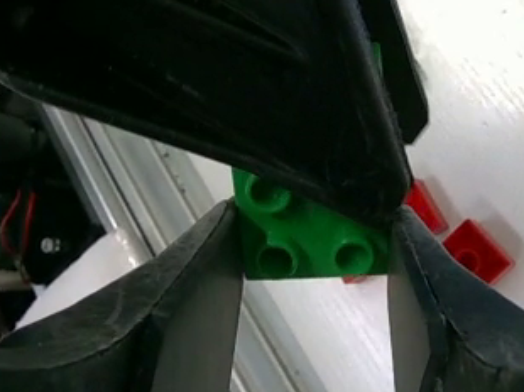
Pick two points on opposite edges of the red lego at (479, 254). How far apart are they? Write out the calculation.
Physical size ≈ 3.2 cm
Endpoints: (454, 229), (501, 276)
Apparent size = √((501 - 454)² + (276 - 229)²) = 66 px
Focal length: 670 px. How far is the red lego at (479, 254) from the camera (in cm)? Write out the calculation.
Distance = focal length × physical size / apparent size = 670 × 3.2 / 66 = 32.5 cm
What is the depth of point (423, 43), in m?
0.391
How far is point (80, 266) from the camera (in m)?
0.462
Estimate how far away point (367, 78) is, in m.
0.114
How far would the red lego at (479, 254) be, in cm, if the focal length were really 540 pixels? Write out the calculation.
Distance = focal length × physical size / apparent size = 540 × 3.2 / 66 = 26.2 cm
